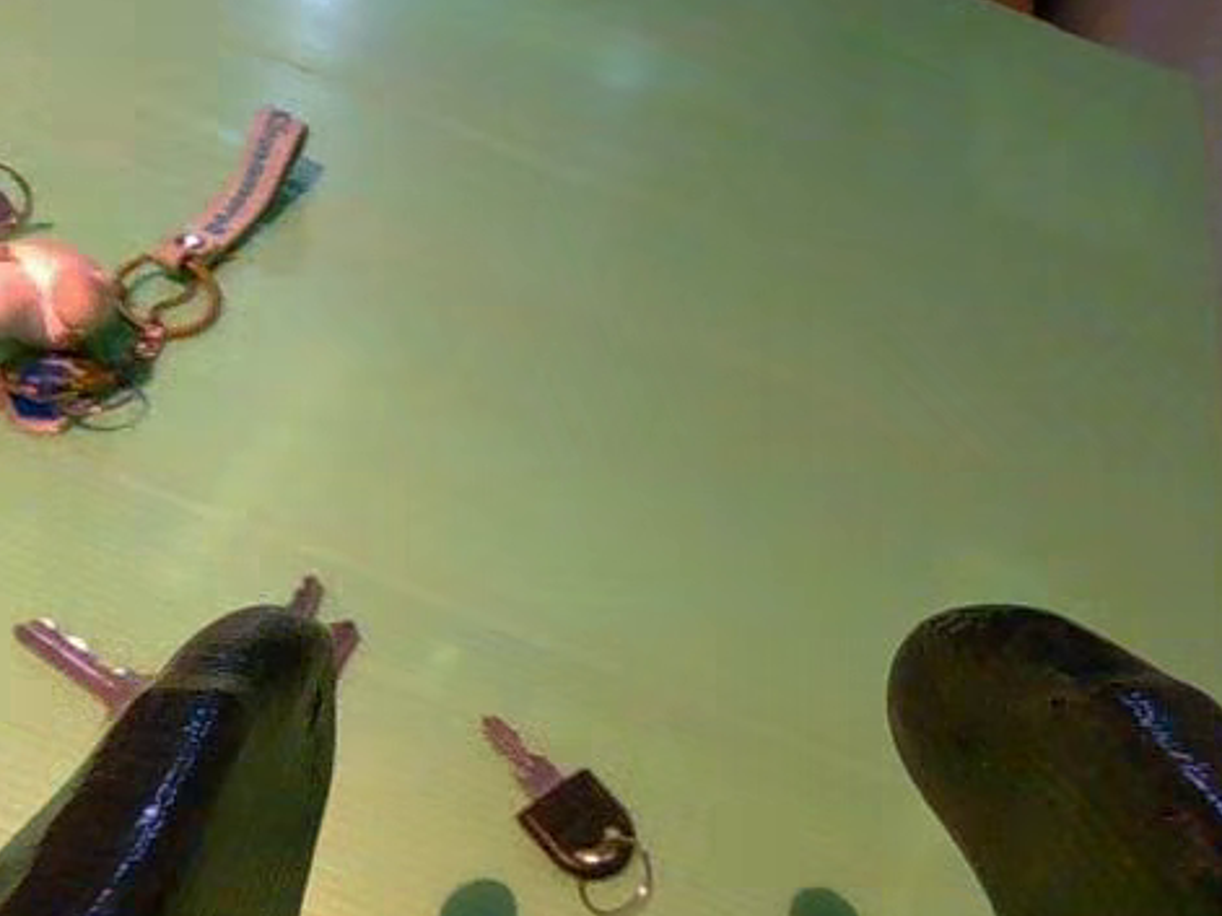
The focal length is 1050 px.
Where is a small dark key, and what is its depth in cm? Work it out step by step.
Pixel: (577, 818)
Endpoints: (483, 727), (624, 868)
Size in the image = sqrt((624 - 483)^2 + (868 - 727)^2) = 199 px
True size ≈ 4.4 cm
Distance from the camera = focal length * true size / size in the image = 1050 * 4.4 / 199 = 23.2 cm
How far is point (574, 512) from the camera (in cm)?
27.3
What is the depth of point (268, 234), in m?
0.31
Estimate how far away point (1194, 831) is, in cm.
6.6
